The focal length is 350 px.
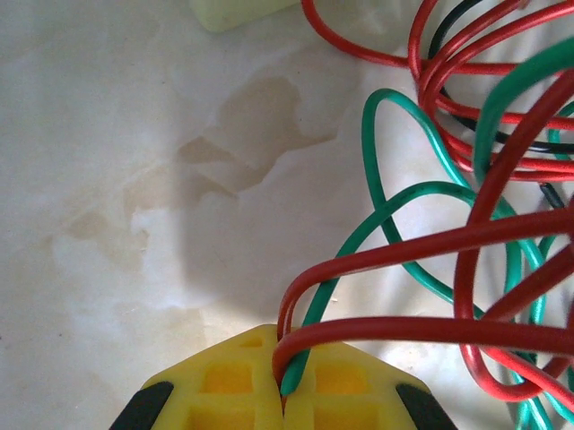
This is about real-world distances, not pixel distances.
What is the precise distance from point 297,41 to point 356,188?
0.048 meters

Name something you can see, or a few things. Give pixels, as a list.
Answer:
- green cable [395, 202]
- red cable [430, 331]

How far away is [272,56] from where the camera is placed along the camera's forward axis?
4.14 inches

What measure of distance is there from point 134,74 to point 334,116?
5.9 cm

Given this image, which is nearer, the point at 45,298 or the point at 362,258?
the point at 362,258

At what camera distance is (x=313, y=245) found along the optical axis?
0.339ft

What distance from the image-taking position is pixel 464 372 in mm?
107

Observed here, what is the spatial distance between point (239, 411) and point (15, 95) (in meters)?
0.100

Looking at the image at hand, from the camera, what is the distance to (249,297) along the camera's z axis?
3.94 inches

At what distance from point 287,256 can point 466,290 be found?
0.051 metres

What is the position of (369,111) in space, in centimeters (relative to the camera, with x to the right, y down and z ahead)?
(2.6, -3.2, 10.4)

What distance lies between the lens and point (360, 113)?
0.108m

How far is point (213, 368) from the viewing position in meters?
0.071

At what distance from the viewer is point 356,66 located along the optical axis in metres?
0.108

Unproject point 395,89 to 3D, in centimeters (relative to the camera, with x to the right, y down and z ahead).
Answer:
(3.6, -4.0, 11.0)

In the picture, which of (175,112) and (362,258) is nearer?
(362,258)

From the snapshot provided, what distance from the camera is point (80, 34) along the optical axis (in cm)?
9.8
